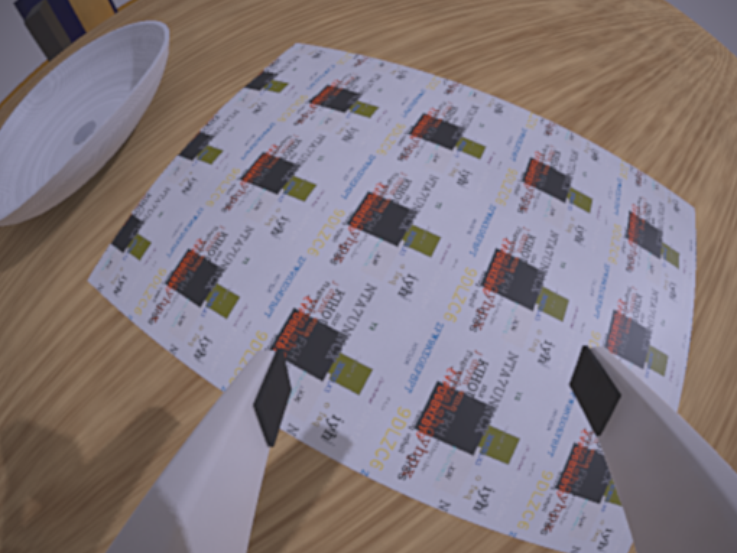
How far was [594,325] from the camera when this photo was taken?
132mm

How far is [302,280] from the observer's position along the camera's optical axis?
145mm

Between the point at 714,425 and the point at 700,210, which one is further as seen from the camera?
the point at 700,210

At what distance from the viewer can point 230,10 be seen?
0.852ft

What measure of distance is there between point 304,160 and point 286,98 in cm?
5.6

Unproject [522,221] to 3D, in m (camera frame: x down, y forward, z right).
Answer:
(-0.026, 0.152, 0.071)

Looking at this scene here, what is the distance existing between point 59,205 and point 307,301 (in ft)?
0.66

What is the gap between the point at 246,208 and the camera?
0.16 m

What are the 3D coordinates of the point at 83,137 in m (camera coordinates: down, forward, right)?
(-0.107, 0.193, -0.215)

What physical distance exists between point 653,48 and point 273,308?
1.474ft

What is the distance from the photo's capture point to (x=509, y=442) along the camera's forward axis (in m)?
0.12

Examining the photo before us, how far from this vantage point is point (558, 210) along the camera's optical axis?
0.507 feet

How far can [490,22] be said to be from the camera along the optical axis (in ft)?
0.76

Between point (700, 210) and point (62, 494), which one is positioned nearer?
point (62, 494)

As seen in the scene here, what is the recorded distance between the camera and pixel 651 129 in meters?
0.18

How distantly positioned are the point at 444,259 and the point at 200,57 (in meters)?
0.25

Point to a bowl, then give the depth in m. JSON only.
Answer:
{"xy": [61, 119], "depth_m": 0.204}
